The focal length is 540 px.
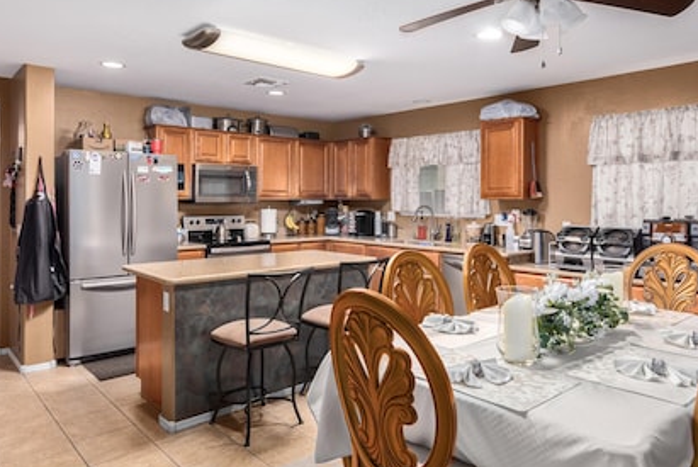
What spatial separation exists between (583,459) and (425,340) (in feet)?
1.51

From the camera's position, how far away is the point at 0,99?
4437 millimetres

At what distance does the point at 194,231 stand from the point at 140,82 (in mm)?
1720

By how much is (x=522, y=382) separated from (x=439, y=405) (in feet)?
1.51

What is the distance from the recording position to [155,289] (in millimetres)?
3314

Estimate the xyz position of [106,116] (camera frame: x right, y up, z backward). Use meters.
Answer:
(-2.37, 1.15, -5.15)

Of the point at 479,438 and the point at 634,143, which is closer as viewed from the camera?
the point at 479,438

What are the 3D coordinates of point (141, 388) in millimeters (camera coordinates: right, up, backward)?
(-1376, -1018, -3609)

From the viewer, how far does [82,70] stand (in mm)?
4233

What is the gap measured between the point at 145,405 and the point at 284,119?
4.02 meters

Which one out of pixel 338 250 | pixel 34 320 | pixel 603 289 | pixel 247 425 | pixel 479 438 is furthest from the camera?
pixel 338 250

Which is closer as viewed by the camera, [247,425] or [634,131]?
[247,425]

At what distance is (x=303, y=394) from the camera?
3724mm

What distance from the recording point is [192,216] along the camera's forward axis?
581cm

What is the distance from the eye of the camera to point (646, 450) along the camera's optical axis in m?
1.26

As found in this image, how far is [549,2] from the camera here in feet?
6.52

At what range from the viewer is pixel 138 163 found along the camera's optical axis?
4.57 meters

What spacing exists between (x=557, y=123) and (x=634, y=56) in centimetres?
103

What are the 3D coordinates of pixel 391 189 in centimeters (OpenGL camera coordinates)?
(51, 54, -642)

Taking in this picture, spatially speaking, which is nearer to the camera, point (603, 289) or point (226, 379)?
point (603, 289)

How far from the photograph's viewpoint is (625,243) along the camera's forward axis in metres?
3.99

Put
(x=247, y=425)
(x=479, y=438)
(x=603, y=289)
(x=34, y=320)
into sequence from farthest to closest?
(x=34, y=320) > (x=247, y=425) > (x=603, y=289) > (x=479, y=438)

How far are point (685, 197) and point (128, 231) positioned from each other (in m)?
4.44
